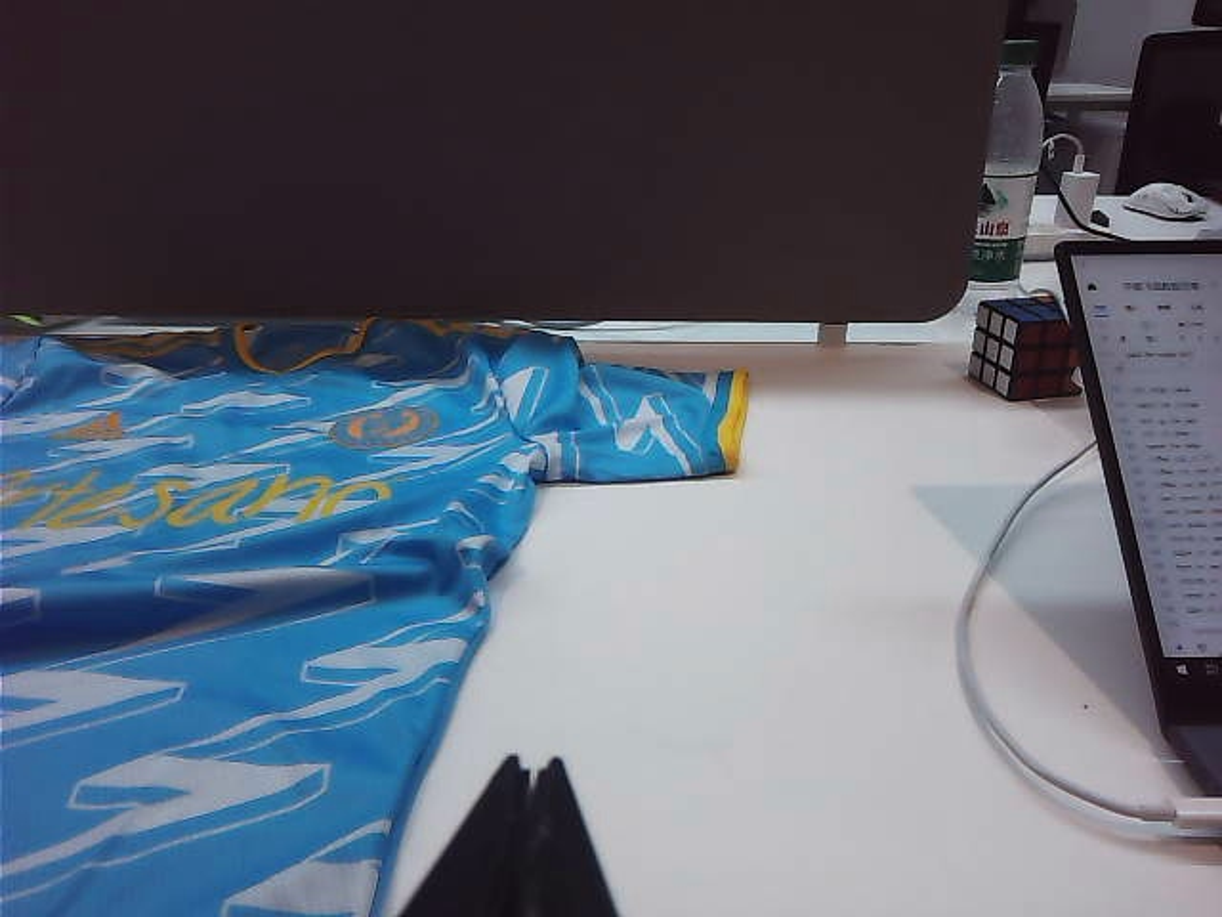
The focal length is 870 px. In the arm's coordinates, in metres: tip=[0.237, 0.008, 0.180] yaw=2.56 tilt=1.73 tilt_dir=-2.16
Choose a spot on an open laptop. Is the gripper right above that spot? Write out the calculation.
Open laptop: at (1156, 480)
Where the gripper would land: below the picture
Gap right in the picture ≈ 0.202 m
Gap up in the picture ≈ 0.224 m
Picture right, in the arm's axes = (cos(yaw), sin(yaw)) = (cos(2.56), sin(2.56)) = (-0.836, 0.549)
Picture up, in the arm's axes = (-sin(yaw), cos(yaw)) = (-0.549, -0.836)
Move = gap right × picture right + gap up × picture up = 0.202 × (-0.836, 0.549) + 0.224 × (-0.549, -0.836) = (-0.292, -0.076) m
New position = tip + move = (0.237, 0.008) + (-0.292, -0.076) = (-0.055, -0.068) m
Length of the move = √((-0.292)² + (-0.076)²) = 0.302 m
Lined up (within 0.02 m)? 0.302 ≥ 0.02, so no
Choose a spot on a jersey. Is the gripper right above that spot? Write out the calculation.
Jersey: at (231, 575)
Where the gripper would land: below the picture
Gap right in the picture ≈ -0.175 m
Gap up in the picture ≈ 0.272 m
Picture right, in the arm's axes = (cos(yaw), sin(yaw)) = (cos(2.56), sin(2.56)) = (-0.836, 0.549)
Picture up, in the arm's axes = (-sin(yaw), cos(yaw)) = (-0.549, -0.836)
Move = gap right × picture right + gap up × picture up = -0.175 × (-0.836, 0.549) + 0.272 × (-0.549, -0.836) = (-0.003, -0.323) m
New position = tip + move = (0.237, 0.008) + (-0.003, -0.323) = (0.234, -0.315) m
Length of the move = √((-0.003)² + (-0.323)²) = 0.323 m
Lined up (within 0.02 m)? 0.323 ≥ 0.02, so no
